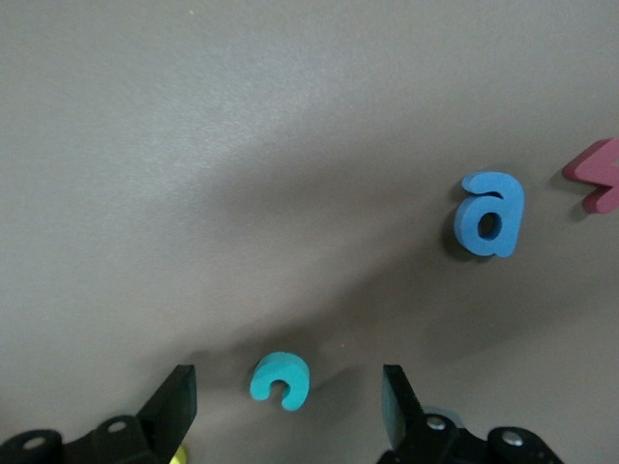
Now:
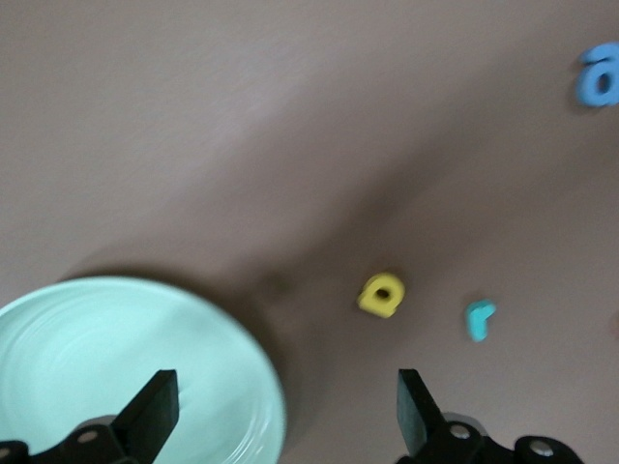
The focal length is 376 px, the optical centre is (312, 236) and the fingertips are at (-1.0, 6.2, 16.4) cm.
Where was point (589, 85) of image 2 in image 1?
[472, 224]
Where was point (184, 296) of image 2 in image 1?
out of view
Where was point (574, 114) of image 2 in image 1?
[454, 258]
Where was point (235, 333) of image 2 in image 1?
out of view
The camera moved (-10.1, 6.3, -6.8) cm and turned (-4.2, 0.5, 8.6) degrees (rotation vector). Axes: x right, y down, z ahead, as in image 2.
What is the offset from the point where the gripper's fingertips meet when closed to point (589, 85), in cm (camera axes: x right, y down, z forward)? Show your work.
Same point in image 1: (472, 224)
Lens distortion: small
Corrected for the turn = (472, 224) rotated by (4.2, -0.5, -8.6) degrees = (464, 173)
Shift in x = 464 - 589 = -125 px
Pixels from centre = 464 - 312 = 152 px
Depth = (focal length * move right - pixels from centre * move ahead) / shift = (376 * (-10.1) - 152 * (-6.8)) / (-125) = (-3797.6 - (-1033.6)) / (-125) = -2764 / (-125) = 22.1 cm
Right of the camera: about 16.4 cm
Down from the camera: about -9.0 cm
Offset = (right, down, depth) - fingertips = (16.4, -9.0, 22.1) - (-1.0, 6.2, 16.4) = (17.4, -15.2, 5.7) cm
Would closing now pinch that exact spot? no
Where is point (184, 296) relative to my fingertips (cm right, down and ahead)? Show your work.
Same point in image 1: out of view, so can't triangulate
Depth by eye: about 21.0 cm
Right of the camera = (x - centre x) * depth / focal length = (184 - 312) * 21.0 / 376 = -7.1 cm
Down from the camera = (y - centre y) * depth / focal length = (296 - 236) * 21.0 / 376 = 3.4 cm
Offset = (right, down, depth) - fingertips = (-7.1, 3.4, 21.0) - (-1.0, 6.2, 16.4) = (-6.1, -2.8, 4.6) cm
Would closing now pinch that exact spot? no
